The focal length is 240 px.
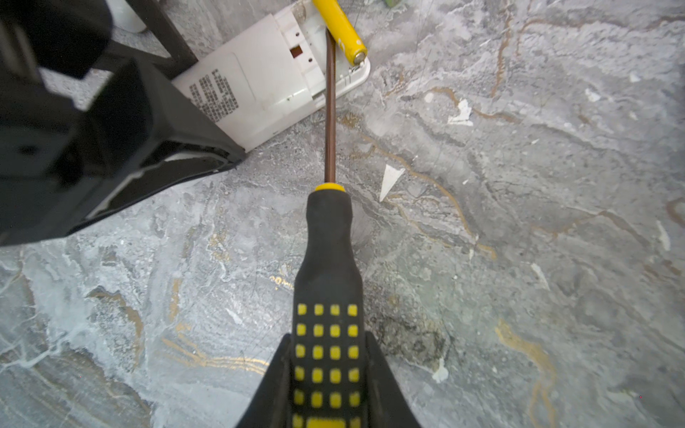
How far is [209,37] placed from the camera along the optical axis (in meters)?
0.150

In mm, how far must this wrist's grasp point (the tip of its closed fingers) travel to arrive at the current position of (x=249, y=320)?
58

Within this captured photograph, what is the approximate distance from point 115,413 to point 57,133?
177mm

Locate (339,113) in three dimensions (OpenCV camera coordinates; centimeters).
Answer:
(0.8, -5.0, 13.5)

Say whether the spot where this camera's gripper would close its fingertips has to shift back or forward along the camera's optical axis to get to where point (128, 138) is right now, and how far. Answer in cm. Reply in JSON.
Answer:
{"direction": "back", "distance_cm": 3.2}

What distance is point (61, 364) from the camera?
0.492 ft

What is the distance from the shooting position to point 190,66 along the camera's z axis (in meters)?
0.134

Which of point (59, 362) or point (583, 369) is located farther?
point (59, 362)

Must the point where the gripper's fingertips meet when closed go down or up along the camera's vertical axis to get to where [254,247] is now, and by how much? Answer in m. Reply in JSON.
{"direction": "up", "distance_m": 0.030}

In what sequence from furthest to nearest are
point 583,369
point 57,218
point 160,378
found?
point 160,378 → point 583,369 → point 57,218

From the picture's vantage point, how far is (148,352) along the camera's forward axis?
142 millimetres

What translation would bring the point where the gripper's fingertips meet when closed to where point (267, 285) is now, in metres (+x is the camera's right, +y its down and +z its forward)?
(-0.031, -0.011, 0.040)

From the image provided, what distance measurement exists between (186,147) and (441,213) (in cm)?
11.7

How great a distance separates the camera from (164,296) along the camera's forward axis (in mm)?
143

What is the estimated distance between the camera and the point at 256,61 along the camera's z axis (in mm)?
125

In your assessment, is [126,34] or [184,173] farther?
[126,34]

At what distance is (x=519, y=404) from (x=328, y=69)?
0.588ft

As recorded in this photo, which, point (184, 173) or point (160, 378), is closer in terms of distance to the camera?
point (184, 173)

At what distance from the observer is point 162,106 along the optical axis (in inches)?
2.43

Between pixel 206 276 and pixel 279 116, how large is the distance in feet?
0.311

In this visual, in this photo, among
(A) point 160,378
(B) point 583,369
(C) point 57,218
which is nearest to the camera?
(C) point 57,218

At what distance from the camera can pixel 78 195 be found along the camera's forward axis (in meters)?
0.064

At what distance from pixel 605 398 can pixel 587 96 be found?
132mm

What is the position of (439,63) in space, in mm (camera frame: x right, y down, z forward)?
(62, -73, 129)

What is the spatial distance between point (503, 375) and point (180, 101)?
17.3 cm

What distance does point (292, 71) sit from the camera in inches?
4.82

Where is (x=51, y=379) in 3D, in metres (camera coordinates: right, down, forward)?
(-0.172, 0.100, 0.150)
